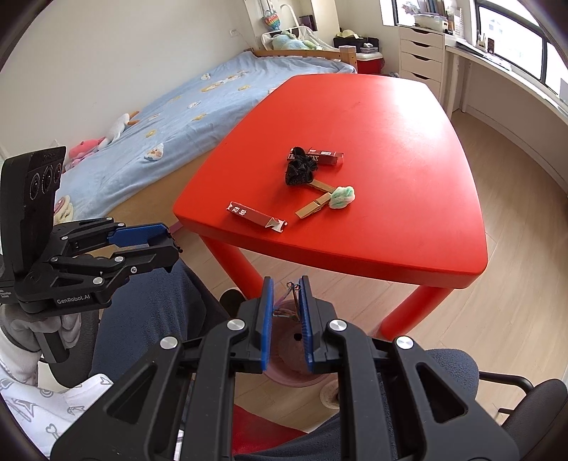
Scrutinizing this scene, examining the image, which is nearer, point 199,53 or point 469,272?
point 469,272

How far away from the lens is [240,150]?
42.8 centimetres

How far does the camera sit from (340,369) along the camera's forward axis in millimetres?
61

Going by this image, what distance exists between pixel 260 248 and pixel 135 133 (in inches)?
50.51

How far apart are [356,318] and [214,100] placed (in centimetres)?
113.2

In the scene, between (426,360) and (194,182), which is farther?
(194,182)

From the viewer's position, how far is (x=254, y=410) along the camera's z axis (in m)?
0.507

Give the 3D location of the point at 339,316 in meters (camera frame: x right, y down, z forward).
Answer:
(0.176, 0.273, 0.642)

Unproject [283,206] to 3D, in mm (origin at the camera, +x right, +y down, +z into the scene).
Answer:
(0, -34, 311)

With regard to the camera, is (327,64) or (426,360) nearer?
(426,360)

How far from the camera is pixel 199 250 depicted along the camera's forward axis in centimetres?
92.1

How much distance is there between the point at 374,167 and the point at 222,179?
0.266 metres

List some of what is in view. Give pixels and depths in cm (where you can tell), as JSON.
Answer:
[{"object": "blue bed", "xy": [170, 110], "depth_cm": 106.4}, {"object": "small thin wiry scrap", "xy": [294, 297]}, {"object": "pink bin", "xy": [291, 354], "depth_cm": 58.0}]

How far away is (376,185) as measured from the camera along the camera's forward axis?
0.299m

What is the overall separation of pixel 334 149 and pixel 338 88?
34.2 centimetres

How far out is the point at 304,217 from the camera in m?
0.291

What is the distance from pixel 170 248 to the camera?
15.4 cm

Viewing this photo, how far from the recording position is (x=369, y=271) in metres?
0.251
